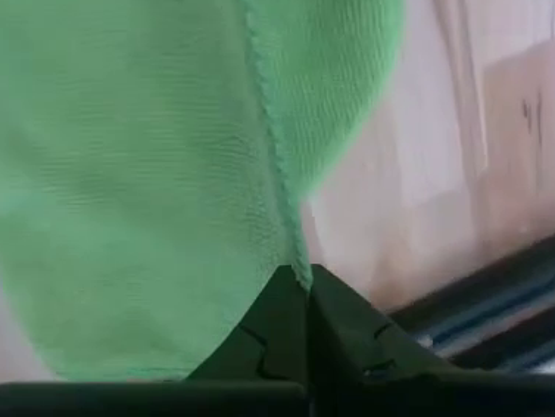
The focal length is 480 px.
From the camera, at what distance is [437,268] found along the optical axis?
24.8 cm

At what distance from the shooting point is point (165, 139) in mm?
162

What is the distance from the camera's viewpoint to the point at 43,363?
19.3 centimetres

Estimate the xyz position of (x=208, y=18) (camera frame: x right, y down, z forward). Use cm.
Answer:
(-2.2, -6.1, 15.0)

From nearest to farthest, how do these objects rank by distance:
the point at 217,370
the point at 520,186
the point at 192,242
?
1. the point at 217,370
2. the point at 192,242
3. the point at 520,186

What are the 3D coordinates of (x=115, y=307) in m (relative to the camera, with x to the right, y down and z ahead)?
(-0.065, 0.039, 0.187)

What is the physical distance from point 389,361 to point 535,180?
0.214m

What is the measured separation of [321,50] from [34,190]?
0.370ft

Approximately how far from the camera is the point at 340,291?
91 mm

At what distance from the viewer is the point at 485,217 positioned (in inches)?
9.56

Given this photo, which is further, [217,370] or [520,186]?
[520,186]

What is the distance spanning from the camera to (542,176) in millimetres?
244

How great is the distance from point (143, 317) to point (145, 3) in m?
0.119

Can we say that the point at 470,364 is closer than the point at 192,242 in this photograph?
No

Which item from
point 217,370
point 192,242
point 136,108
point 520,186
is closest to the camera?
point 217,370

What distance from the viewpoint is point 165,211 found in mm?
173

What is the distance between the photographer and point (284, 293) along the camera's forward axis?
0.291ft

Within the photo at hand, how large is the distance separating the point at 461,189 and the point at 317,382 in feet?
0.564

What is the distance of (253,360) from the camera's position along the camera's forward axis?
6.4 centimetres

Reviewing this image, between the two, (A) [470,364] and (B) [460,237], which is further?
(A) [470,364]

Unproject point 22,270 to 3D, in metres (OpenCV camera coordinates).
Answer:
(-0.095, 0.023, 0.172)

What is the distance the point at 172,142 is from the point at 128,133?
0.015 meters
